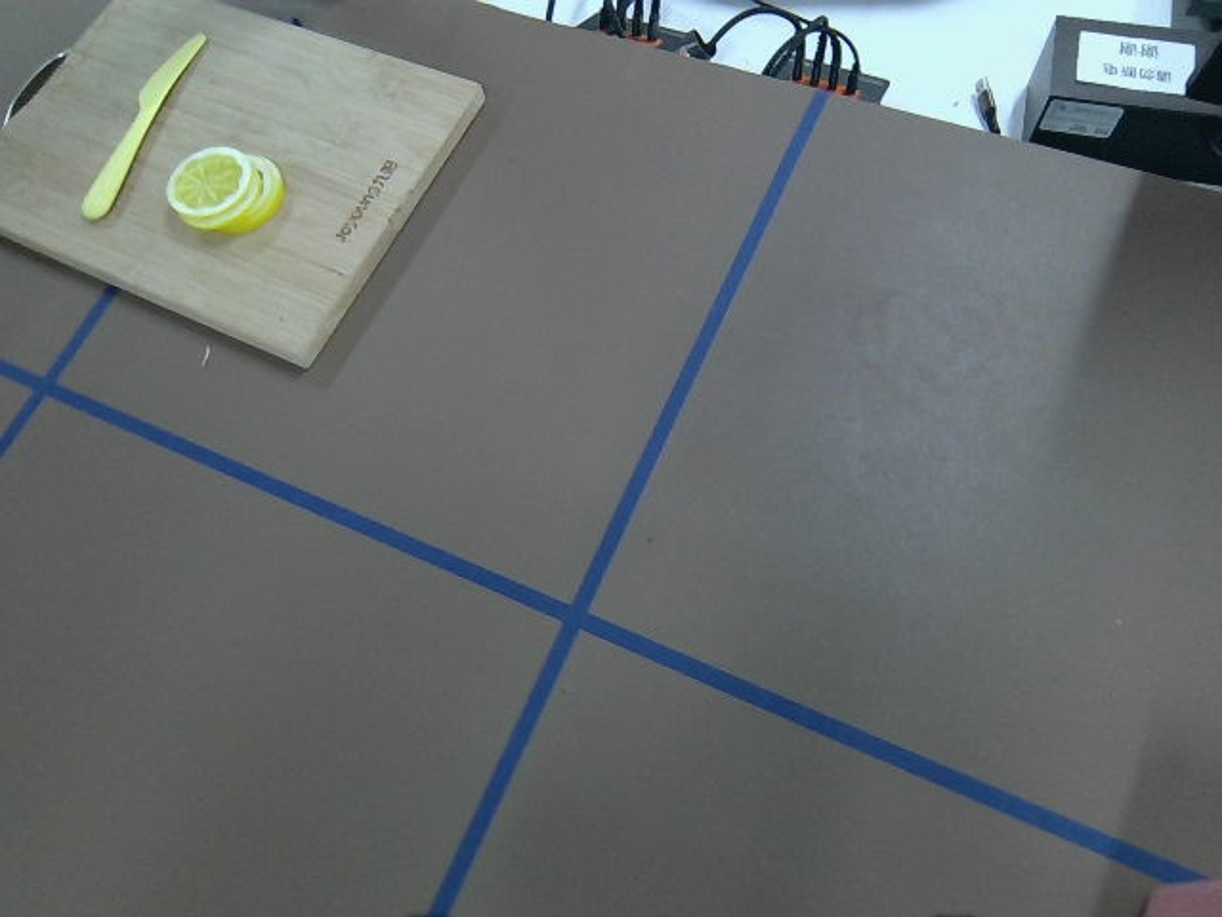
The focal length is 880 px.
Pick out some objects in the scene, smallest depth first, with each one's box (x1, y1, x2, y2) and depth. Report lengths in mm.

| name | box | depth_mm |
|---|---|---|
| lemon slice | [166, 147, 284, 233] | 586 |
| yellow knife | [82, 34, 206, 220] | 611 |
| wooden cutting board | [0, 0, 483, 367] | 618 |

